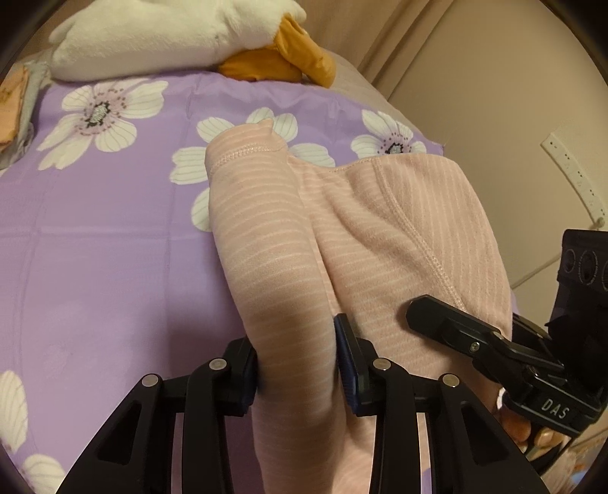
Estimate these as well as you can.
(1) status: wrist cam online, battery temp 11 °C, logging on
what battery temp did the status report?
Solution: 11 °C
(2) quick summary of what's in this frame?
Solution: Black grippers are holding up a pale pink striped garment over a purple sheet printed with white flowers.
(3) Camera-to-point at (283, 187) range? Answer in a sentence.
Solution: From where the picture was taken, the point at (283, 187) is about 0.116 metres away.
(4) Work out how far the point at (419, 355) is from the camera's viewpoint. Answer in a sentence.
Solution: The depth of the point at (419, 355) is 0.106 metres.
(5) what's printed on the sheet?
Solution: large white flowers
(6) What's the z-distance of the pink striped garment at pixel (342, 235) from the camera? Answer in a sentence.
Solution: In this image, the depth of the pink striped garment at pixel (342, 235) is roughly 0.139 metres.
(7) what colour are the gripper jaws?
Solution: black
